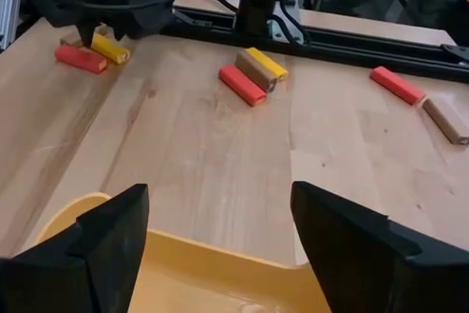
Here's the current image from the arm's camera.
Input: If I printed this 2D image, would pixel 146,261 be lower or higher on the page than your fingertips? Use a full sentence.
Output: In the 2D image, pixel 146,261 appears lower than the fingertips.
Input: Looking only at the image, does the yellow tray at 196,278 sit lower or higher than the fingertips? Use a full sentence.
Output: The yellow tray at 196,278 is lower in the image.
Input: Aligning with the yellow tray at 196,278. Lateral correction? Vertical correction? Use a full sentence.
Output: To line the gripper up with the yellow tray, it should move 0.6 centimeters to the left and 12.8 centimeters down.
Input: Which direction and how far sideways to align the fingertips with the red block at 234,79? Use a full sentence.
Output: To be in line with the red block at 234,79, the fingertips should slide 4.8 centimeters to the right.
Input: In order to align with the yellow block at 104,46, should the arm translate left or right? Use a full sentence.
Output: Relative to my fingers, the yellow block at 104,46 is on my left.
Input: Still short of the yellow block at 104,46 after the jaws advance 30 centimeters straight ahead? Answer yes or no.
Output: Yes
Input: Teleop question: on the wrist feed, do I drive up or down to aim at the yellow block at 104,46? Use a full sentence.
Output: In image space, the end effector points at the yellow block at 104,46 after moving up.
